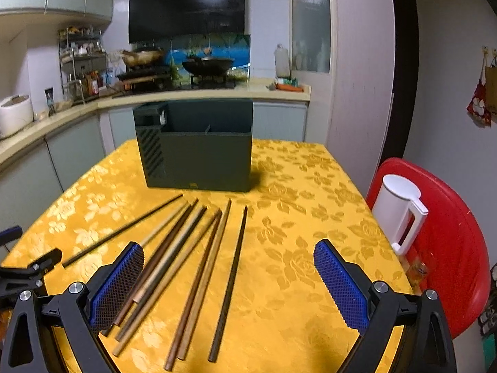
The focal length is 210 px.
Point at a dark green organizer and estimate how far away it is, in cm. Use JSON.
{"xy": [193, 144], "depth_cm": 35.2}
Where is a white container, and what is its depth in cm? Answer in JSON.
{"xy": [281, 53], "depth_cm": 122.2}
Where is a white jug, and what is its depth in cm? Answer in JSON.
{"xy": [399, 195], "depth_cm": 41.7}
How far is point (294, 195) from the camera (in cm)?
38.3
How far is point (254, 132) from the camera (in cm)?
107.8
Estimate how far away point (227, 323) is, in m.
0.18
